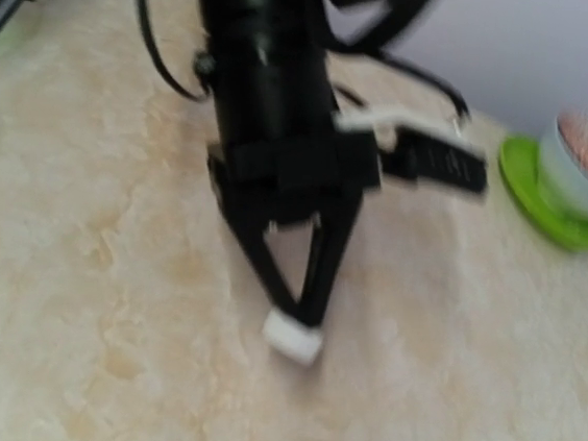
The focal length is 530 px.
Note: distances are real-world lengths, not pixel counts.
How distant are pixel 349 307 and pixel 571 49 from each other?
47.2cm

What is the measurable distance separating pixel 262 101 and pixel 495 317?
0.28 meters

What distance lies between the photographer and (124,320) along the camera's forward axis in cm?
26.2

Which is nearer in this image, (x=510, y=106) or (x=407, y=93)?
(x=407, y=93)

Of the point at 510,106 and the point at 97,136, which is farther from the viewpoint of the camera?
the point at 510,106

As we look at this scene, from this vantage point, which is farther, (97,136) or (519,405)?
(519,405)

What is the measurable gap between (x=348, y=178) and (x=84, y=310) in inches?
5.75

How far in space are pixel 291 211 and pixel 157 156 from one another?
13.1 cm

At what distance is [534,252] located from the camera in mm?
489

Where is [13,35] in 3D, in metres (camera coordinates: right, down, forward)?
(-0.200, -0.132, 0.340)

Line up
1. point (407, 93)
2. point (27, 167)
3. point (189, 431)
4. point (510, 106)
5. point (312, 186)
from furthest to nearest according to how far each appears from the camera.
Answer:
point (510, 106), point (407, 93), point (27, 167), point (189, 431), point (312, 186)

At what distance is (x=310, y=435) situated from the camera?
27.3 cm

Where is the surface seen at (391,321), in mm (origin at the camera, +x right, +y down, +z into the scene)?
(65, 67, 349)

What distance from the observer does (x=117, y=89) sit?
0.36 m

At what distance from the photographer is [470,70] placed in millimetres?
620

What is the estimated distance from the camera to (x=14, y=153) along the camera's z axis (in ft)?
0.94

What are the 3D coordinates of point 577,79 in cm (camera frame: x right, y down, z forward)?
(36.1, -17.9, 62.3)

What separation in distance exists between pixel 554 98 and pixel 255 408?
0.58 metres

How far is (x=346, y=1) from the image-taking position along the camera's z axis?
218 millimetres

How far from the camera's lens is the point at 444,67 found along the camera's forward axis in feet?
2.02

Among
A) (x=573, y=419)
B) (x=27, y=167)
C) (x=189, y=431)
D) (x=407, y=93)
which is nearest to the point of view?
(x=189, y=431)

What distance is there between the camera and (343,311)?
1.100 ft

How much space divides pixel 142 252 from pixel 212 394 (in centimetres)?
8.8
